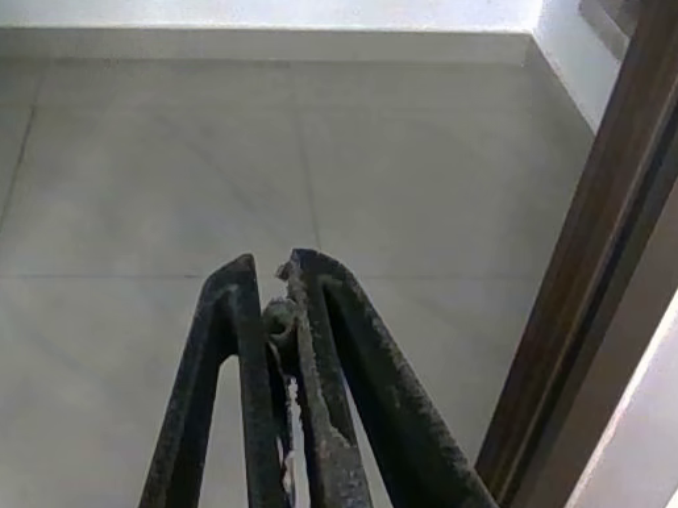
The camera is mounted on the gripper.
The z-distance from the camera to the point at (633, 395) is 0.73 metres.
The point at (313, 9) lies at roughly 2.01 metres from the camera.
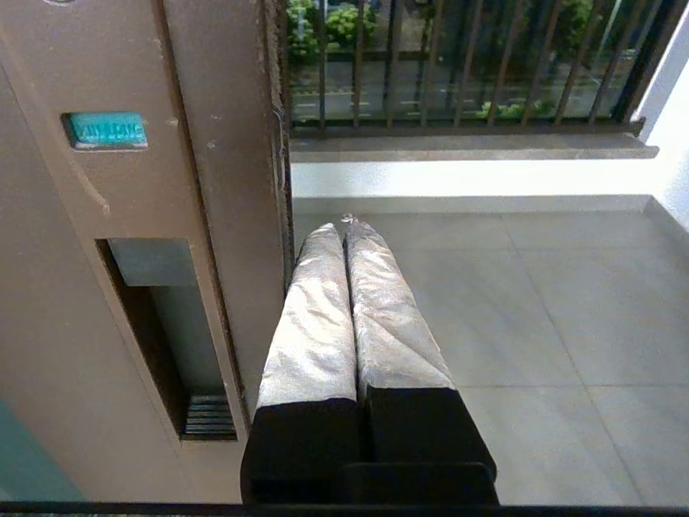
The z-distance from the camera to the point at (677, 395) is 1.31 metres.
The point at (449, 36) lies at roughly 1.70 metres from the camera.
